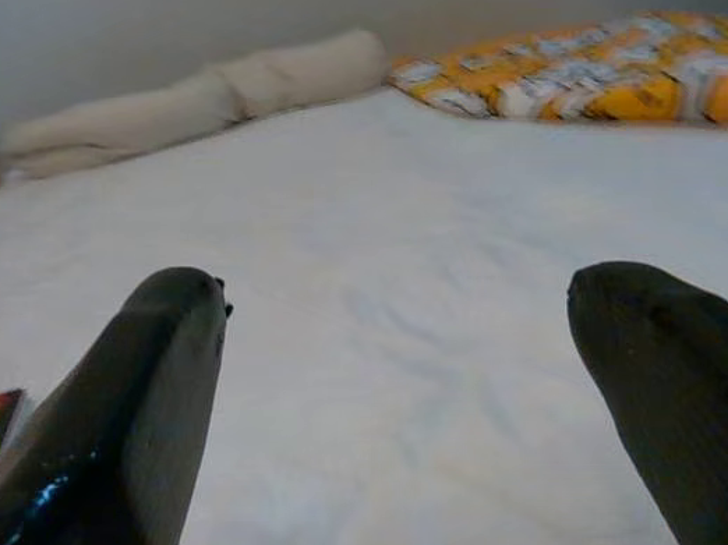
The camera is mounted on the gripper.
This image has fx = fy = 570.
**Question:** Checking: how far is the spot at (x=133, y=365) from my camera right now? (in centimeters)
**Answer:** 6.7 cm

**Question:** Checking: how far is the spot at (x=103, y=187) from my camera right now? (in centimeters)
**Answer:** 90.6 cm

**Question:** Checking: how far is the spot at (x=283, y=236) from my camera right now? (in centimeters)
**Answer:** 59.4 cm

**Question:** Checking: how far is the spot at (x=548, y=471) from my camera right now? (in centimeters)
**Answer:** 28.7 cm

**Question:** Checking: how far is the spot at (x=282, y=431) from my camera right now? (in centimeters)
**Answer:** 33.3 cm

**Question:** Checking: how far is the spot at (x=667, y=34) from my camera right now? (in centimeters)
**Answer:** 107.0 cm

